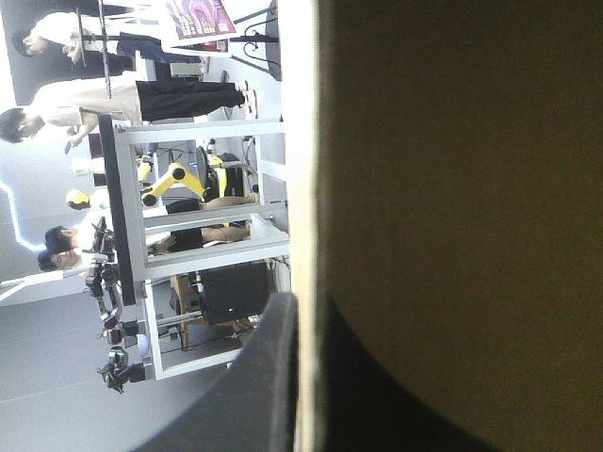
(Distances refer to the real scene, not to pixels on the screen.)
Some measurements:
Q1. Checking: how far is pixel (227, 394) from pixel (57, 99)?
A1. Roughly 375 cm.

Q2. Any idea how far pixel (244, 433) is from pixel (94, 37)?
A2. roughly 351 cm

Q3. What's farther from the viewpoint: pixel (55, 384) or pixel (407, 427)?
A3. The farther one is pixel (55, 384).

